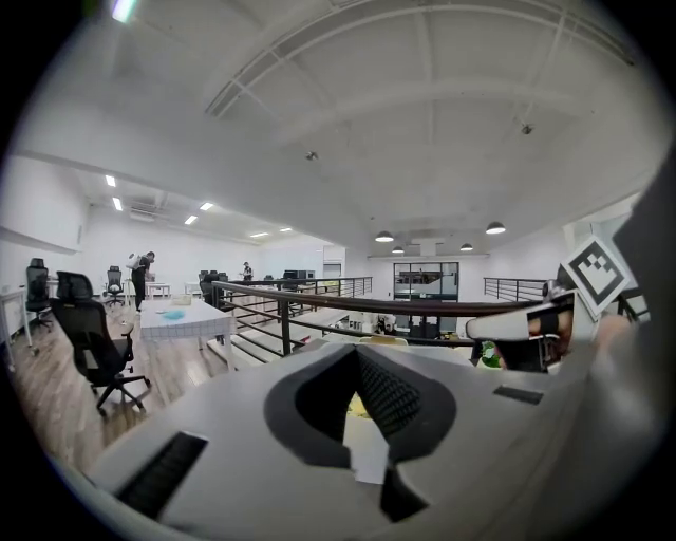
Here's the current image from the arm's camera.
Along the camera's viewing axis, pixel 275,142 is 213.6 cm out.
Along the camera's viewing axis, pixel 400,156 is 256.2 cm out.
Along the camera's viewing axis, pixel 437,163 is 255.3 cm out.
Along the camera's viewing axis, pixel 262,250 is 577.0 cm out.
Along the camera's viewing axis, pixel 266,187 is 228.8 cm out.
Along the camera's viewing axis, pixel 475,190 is 299.2 cm out.
